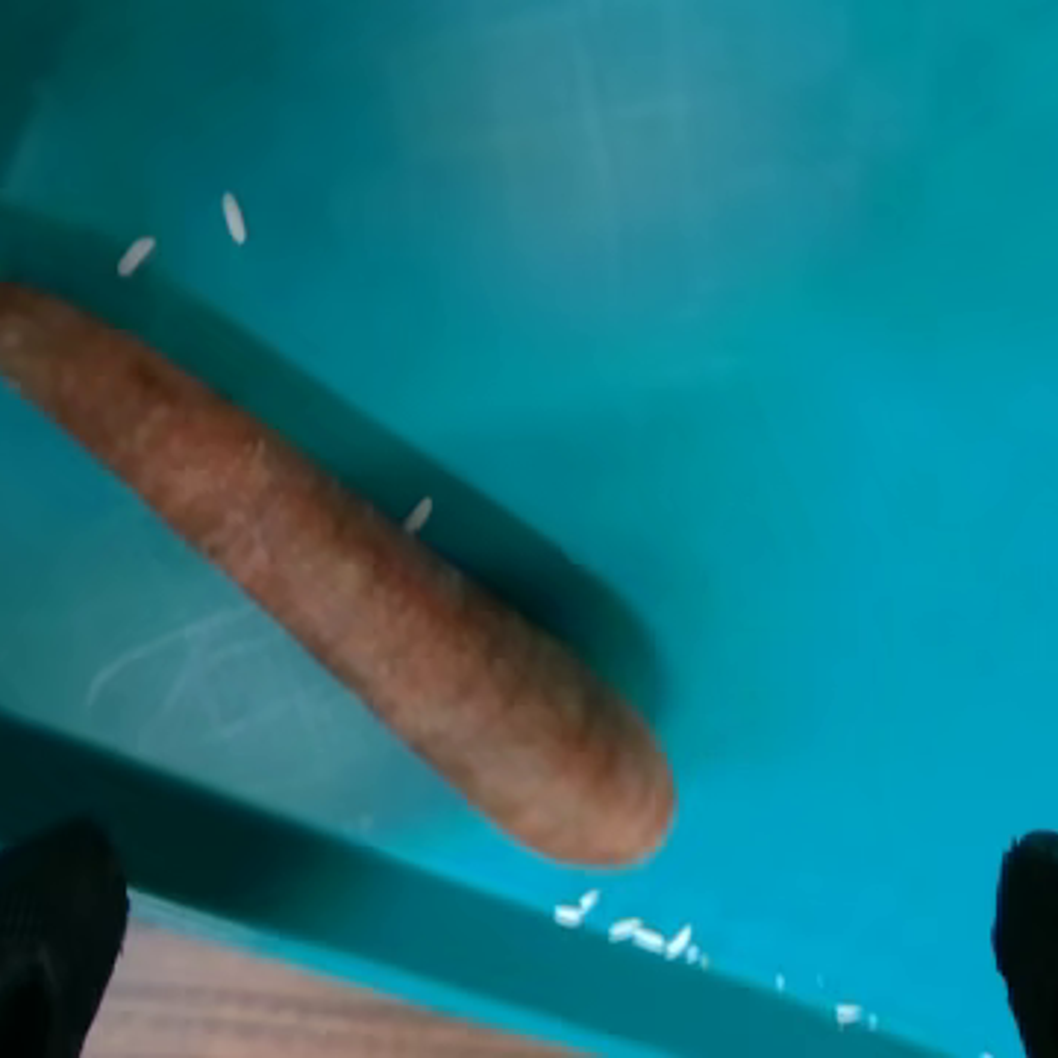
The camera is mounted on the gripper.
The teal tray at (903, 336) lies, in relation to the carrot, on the right side of it in the image.
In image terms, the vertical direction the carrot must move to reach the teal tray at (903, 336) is up.
